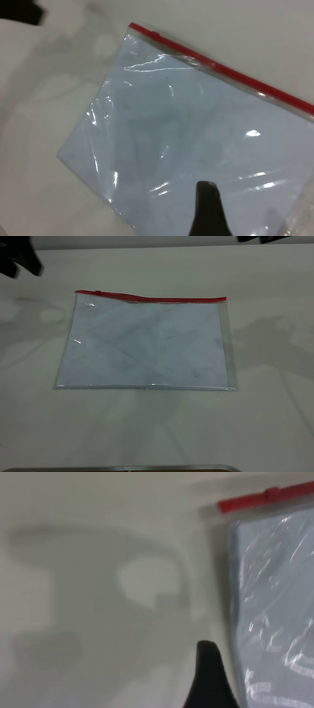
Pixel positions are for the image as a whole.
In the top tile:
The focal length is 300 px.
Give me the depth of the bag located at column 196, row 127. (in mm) roughly 366 millimeters
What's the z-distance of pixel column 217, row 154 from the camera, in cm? roughly 34.6 centimeters
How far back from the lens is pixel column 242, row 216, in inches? roughly 12.4 inches
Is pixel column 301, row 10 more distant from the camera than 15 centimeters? yes
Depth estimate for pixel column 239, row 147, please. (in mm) roughly 339 millimeters
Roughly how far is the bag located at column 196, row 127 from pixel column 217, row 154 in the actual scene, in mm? roughly 42 millimeters
